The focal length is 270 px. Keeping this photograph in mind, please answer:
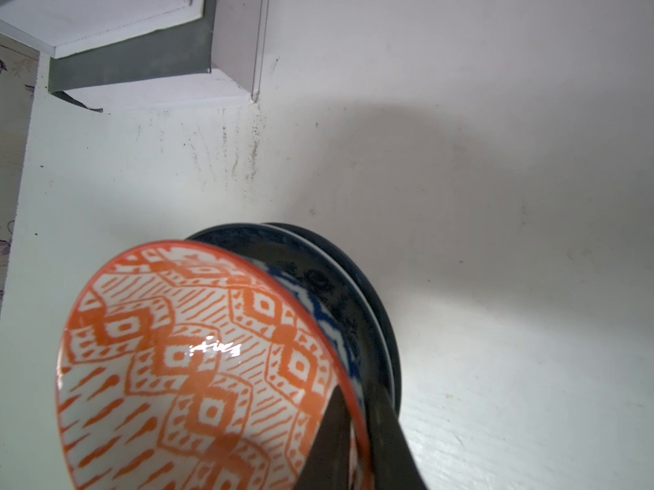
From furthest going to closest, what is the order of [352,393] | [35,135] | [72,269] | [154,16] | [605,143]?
1. [35,135]
2. [72,269]
3. [154,16]
4. [605,143]
5. [352,393]

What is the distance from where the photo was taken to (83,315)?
0.117 m

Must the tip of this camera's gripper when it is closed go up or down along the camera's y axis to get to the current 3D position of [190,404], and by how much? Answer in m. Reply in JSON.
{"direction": "down", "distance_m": 0.020}

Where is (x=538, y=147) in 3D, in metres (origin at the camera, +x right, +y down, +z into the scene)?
(0.106, -0.046, 0.128)

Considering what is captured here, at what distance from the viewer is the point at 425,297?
14.9cm

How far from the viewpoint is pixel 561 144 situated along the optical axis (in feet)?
0.405

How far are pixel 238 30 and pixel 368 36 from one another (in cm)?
8.2

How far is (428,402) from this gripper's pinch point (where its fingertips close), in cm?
7.6

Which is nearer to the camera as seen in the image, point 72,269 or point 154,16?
point 154,16

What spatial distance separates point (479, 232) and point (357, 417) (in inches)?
4.31

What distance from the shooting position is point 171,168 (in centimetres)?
23.2

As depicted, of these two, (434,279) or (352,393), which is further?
(434,279)

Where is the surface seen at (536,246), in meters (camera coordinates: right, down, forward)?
(0.104, 0.001, 0.127)

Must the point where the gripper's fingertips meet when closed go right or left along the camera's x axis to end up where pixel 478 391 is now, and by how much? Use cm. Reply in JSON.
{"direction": "right", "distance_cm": 6.9}

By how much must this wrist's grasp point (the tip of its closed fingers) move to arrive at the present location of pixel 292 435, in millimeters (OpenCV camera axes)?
(-26, 32, 34)

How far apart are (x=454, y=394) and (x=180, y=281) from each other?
14.5 cm

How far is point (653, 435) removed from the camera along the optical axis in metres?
0.107

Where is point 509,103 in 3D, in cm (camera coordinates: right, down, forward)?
(9.5, -6.8, 13.3)

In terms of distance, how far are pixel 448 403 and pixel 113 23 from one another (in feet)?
0.970

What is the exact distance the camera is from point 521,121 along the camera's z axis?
5.16 inches

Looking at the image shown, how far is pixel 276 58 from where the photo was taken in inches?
7.60

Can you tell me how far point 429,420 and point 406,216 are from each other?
4.16 inches

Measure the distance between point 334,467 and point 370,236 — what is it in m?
0.115

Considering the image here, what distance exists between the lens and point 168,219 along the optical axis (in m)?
0.232

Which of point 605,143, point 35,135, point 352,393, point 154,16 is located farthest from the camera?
point 35,135

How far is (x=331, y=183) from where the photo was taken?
17.4cm

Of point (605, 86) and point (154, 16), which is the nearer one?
point (605, 86)
